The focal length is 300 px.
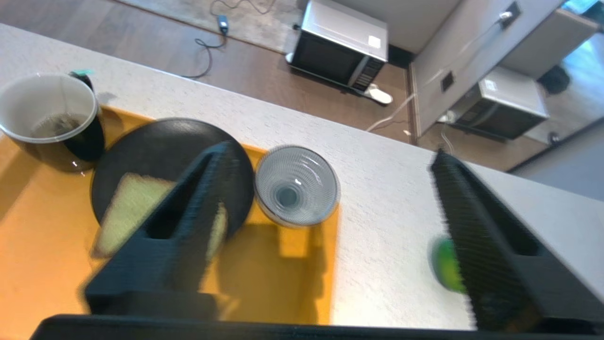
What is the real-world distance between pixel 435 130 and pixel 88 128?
6.267ft

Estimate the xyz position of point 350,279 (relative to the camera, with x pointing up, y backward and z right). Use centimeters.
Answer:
(-15.4, -43.1, 6.6)

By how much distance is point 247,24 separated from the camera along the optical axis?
1.74m

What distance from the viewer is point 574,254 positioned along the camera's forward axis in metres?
0.58

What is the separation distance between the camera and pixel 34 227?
0.34 metres

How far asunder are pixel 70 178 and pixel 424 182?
21.52 inches

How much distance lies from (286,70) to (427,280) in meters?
1.47

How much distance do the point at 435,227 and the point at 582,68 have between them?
3.64m

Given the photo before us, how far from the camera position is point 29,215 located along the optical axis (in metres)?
0.35

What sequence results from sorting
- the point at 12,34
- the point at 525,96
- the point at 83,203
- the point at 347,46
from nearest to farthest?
the point at 83,203 < the point at 12,34 < the point at 347,46 < the point at 525,96

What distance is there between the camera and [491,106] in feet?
5.91

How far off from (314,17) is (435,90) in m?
0.77

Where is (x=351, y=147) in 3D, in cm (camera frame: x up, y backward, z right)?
(4.3, -54.0, 8.3)

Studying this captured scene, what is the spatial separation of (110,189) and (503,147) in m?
2.32

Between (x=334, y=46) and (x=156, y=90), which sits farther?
(x=334, y=46)

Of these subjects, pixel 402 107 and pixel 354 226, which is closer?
pixel 354 226

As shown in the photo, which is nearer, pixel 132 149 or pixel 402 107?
pixel 132 149

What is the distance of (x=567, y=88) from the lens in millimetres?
2646

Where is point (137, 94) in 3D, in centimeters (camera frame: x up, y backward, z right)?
(11.8, -45.9, -25.7)

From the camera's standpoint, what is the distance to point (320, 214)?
1.317 feet

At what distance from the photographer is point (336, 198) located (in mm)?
413

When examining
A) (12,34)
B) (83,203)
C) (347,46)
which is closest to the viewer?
(83,203)

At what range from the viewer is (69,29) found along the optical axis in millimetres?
1358
